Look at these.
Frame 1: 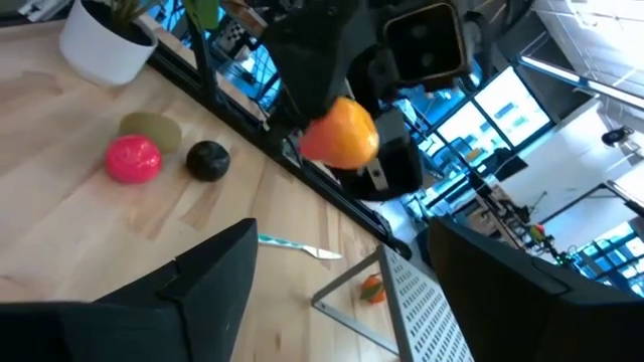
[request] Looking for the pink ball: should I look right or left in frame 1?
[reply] left
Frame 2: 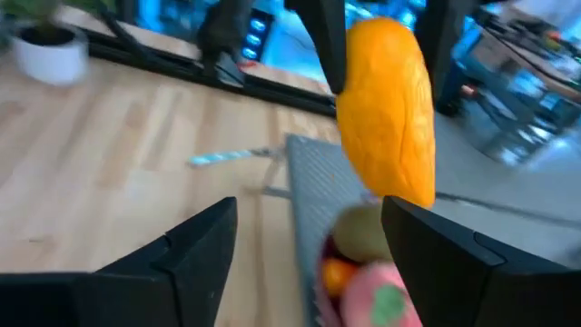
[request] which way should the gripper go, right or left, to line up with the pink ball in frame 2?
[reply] right
